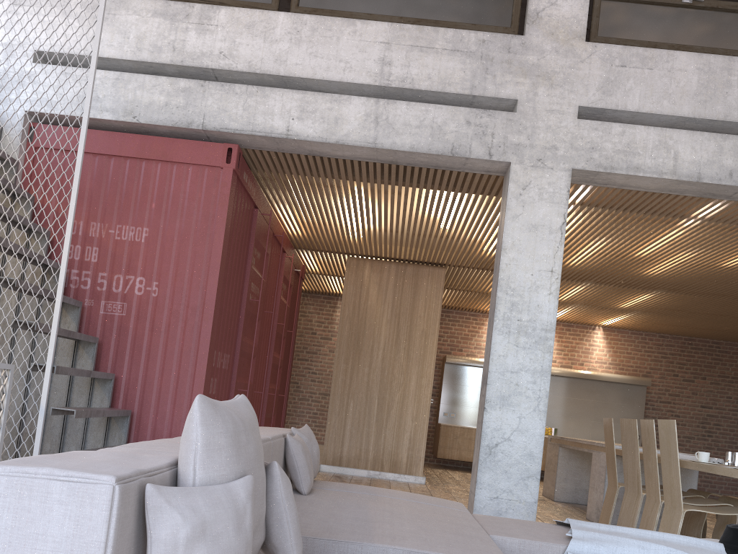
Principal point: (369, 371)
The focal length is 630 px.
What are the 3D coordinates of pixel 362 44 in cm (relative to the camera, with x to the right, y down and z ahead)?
(-5, -288, 556)

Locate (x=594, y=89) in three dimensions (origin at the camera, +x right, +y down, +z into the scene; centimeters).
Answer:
(195, -245, 548)

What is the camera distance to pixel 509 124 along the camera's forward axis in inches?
216

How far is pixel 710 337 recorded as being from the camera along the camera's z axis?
13.0 metres

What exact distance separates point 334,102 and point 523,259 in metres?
2.15

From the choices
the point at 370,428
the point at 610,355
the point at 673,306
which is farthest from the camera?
the point at 610,355

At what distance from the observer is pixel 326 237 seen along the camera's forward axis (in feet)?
29.2

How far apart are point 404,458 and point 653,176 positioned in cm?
517

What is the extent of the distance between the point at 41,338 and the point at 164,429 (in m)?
1.32

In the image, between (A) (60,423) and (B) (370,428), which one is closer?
(A) (60,423)

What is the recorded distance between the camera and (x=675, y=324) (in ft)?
39.5

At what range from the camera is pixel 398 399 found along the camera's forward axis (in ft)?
30.4

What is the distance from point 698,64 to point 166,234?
4873mm

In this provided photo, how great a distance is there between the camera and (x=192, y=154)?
5651 mm

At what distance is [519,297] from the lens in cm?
540

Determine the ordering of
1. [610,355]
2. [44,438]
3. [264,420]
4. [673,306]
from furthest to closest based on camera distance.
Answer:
[610,355] → [673,306] → [264,420] → [44,438]

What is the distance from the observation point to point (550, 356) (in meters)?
5.36

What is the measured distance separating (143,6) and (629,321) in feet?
32.7

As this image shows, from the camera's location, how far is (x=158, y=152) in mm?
5659

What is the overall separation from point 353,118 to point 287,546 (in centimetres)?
449

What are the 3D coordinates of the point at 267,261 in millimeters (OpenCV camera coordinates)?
(-1200, -1312, 7487)

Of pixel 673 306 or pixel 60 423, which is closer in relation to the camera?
pixel 60 423
